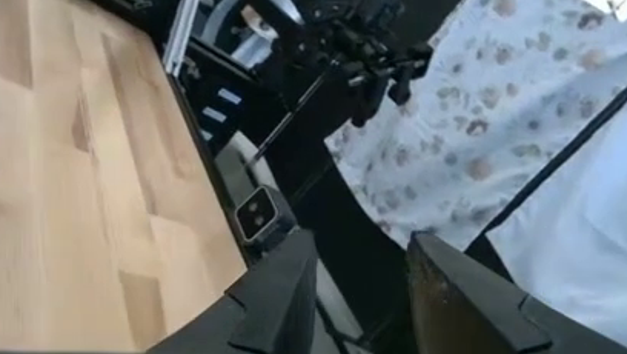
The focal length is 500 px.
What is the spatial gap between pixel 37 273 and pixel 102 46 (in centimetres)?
38.9

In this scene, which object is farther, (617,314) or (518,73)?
(518,73)

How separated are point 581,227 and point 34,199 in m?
1.757

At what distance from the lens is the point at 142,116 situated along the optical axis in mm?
543

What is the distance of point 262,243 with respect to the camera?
1.539ft

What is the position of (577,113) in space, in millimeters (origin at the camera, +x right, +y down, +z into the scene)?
(995, -241, 1852)

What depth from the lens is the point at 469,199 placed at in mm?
2060

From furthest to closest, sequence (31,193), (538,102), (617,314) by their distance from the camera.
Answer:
(538,102)
(617,314)
(31,193)

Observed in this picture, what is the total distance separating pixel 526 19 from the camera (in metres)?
2.047

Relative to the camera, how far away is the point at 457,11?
7.408ft

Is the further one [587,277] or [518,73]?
[518,73]

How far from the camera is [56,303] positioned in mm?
289

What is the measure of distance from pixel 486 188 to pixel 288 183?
1.231 m

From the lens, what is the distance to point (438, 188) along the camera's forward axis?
84.85 inches

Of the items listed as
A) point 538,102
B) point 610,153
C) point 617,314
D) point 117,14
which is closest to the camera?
point 117,14

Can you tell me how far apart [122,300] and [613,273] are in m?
1.677

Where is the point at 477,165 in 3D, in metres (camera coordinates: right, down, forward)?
(0.682, -0.049, 2.064)

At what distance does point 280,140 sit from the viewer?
10.008 feet

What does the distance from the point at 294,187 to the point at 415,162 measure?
2.743 feet

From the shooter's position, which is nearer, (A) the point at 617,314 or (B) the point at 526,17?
(A) the point at 617,314

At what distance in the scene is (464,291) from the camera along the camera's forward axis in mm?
76

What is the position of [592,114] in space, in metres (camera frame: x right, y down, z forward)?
(1.035, -0.231, 1.819)

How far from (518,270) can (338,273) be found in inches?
37.08
